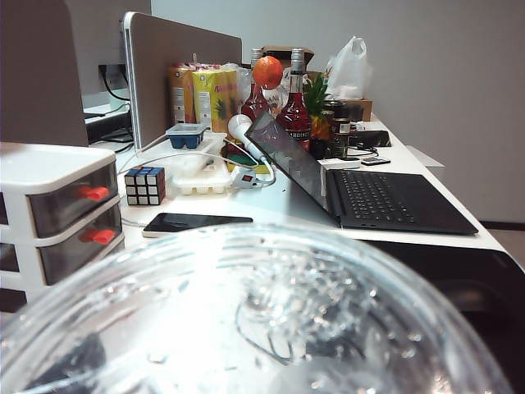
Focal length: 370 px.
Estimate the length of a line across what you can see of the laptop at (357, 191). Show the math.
True size ≈ 34.2 cm
Endpoints: (266, 155), (465, 234)
Apparent size = √((465 - 266)² + (234 - 155)²) = 214 px
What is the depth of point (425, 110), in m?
1.820
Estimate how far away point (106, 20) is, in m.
1.137
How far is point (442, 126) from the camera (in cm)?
184.0
